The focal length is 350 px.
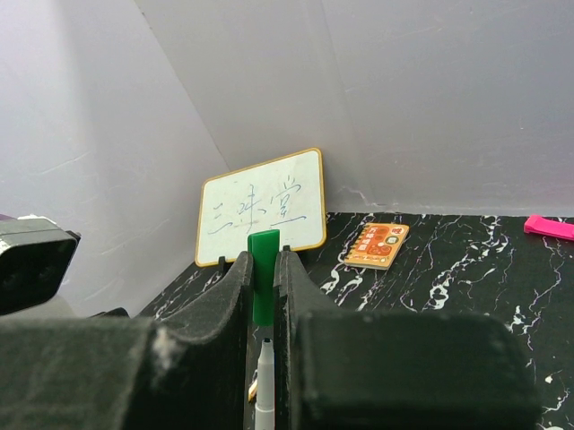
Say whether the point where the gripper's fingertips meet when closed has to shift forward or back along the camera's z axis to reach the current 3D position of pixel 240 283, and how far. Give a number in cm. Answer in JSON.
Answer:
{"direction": "back", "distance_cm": 4.7}

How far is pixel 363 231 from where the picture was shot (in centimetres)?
63.2

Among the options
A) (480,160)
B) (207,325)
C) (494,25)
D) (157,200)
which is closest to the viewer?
(207,325)

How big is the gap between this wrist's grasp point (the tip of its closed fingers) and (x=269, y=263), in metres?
0.009

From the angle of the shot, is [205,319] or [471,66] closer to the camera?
[205,319]

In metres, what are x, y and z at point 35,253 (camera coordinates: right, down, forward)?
(-0.119, 0.016, 0.164)

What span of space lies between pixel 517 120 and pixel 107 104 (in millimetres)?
730

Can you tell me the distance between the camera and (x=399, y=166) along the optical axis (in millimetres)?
625

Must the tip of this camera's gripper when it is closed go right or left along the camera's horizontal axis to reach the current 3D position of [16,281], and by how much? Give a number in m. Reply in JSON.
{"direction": "left", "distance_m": 0.118}

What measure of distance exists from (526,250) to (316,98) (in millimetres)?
416

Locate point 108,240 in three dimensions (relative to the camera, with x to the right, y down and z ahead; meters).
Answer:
(-0.371, 0.046, 0.724)

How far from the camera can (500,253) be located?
47.7 centimetres

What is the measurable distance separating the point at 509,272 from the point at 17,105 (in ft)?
2.686

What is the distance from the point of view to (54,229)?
0.180 metres

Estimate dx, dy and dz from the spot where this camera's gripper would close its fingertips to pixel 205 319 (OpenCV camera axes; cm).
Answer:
(-1.0, 0.5, -7.3)

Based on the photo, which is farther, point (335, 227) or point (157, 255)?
point (157, 255)

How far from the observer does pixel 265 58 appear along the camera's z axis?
660mm

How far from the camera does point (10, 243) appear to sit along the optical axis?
15.4 centimetres

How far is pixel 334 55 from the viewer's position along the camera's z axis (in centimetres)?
57.8

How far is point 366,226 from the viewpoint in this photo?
64.3 cm

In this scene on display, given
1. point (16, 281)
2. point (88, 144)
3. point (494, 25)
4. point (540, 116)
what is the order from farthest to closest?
point (88, 144)
point (540, 116)
point (494, 25)
point (16, 281)

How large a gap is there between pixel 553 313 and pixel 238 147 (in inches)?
27.19

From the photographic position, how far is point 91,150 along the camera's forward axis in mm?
698

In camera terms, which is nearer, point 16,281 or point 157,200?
point 16,281

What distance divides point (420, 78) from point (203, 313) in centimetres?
53.8

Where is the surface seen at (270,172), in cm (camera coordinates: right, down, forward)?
(-3.6, -9.7, 74.5)

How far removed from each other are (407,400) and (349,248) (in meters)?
0.605
